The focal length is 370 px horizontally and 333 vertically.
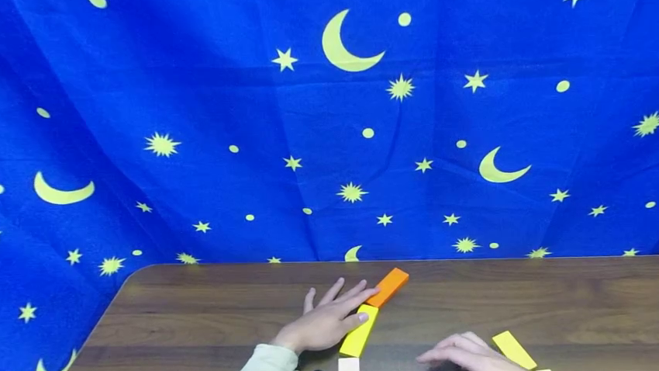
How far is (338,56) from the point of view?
16.93 inches

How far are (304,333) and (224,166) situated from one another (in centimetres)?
28.0

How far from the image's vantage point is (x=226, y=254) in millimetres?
676

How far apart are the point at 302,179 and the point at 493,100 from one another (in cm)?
28.4

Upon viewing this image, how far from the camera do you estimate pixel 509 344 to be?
1.560 feet

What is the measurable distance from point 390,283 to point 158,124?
422 mm

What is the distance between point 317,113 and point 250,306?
36.5 cm

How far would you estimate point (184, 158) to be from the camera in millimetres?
532

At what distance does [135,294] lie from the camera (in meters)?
0.660

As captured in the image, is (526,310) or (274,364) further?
(526,310)

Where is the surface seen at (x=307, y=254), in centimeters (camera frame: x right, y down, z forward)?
(-3.9, 14.1, 66.4)

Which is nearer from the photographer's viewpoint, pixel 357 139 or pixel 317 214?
pixel 357 139

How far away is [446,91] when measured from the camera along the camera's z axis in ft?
1.469

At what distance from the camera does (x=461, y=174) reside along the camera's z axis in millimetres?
526

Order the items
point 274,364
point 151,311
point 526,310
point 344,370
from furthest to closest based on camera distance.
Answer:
point 151,311, point 526,310, point 344,370, point 274,364

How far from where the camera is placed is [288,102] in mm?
470

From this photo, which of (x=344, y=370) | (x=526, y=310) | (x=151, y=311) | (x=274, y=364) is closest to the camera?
(x=274, y=364)

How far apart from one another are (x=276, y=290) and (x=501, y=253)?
398 mm

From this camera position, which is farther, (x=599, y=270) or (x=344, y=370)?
(x=599, y=270)

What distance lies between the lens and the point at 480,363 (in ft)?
1.223

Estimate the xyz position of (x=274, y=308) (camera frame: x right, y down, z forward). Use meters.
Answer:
(-0.089, 0.223, 0.593)

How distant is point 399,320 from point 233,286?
0.294 metres

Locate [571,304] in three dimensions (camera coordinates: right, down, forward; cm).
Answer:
(37.9, 20.6, 53.0)
